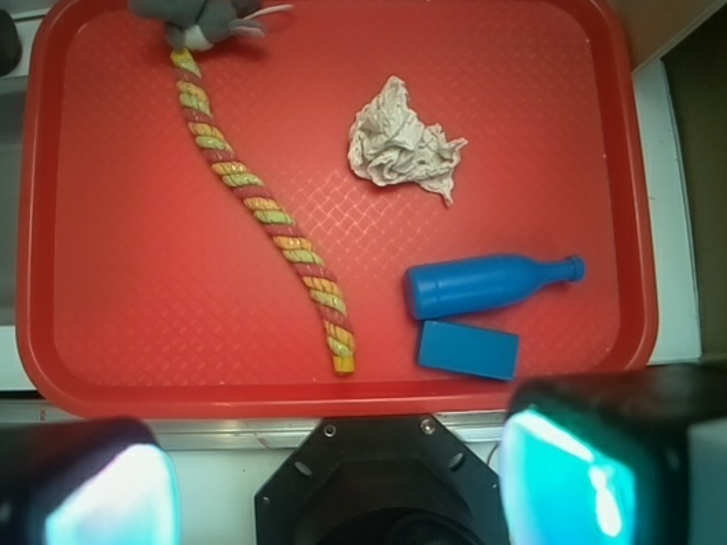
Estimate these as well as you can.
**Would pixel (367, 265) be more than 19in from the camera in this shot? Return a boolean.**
False

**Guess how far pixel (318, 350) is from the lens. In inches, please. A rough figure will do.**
Close to 11in.

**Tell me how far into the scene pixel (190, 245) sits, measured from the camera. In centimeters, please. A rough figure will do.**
Roughly 29cm.

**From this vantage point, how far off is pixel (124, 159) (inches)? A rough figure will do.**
Maybe 12in.

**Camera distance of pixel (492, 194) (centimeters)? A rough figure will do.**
Depth: 31cm.

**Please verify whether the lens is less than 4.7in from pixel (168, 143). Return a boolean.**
False

